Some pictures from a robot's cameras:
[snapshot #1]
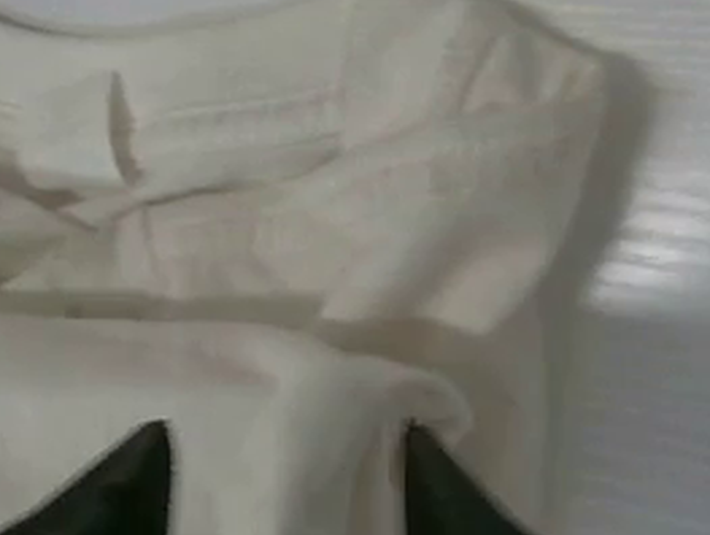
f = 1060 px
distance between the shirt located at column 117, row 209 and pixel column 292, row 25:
6 cm.
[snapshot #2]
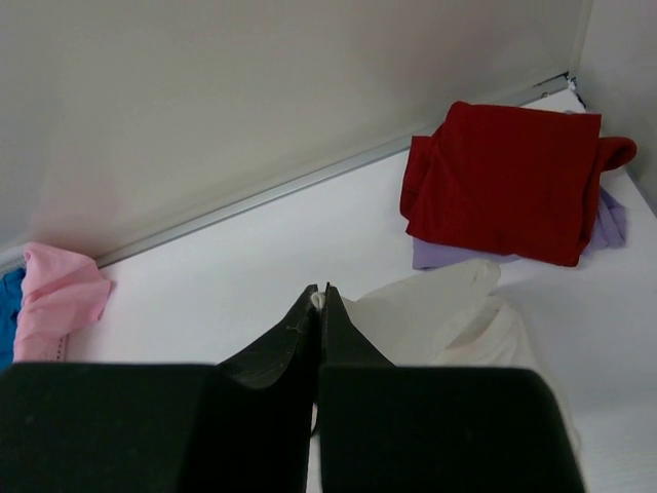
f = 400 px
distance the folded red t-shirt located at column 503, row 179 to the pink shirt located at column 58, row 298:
72 cm.
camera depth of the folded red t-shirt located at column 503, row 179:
49 cm.
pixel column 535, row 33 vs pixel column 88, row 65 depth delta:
9 cm.
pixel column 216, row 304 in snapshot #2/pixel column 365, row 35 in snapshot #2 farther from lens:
Pixel column 216, row 304 in snapshot #2.
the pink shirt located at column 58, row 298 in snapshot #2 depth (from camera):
68 cm.
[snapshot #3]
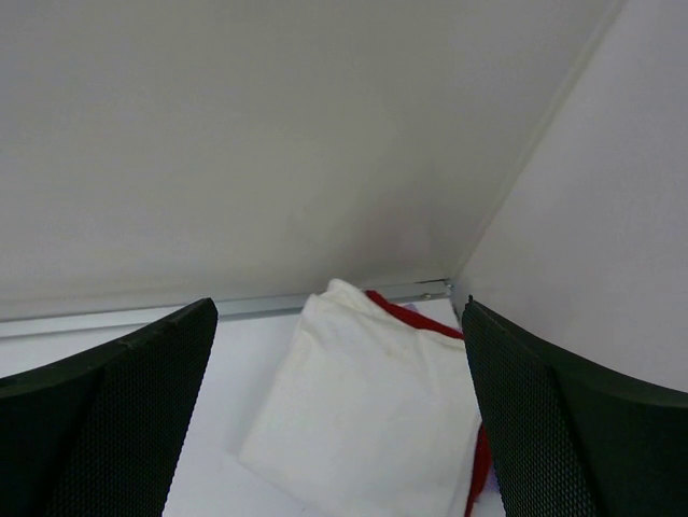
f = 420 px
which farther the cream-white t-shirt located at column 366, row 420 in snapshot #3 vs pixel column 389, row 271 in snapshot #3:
Pixel column 389, row 271 in snapshot #3.
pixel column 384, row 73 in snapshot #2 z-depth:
55 cm.
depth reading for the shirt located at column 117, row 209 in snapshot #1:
24 cm.
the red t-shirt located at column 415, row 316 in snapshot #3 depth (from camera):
54 cm.
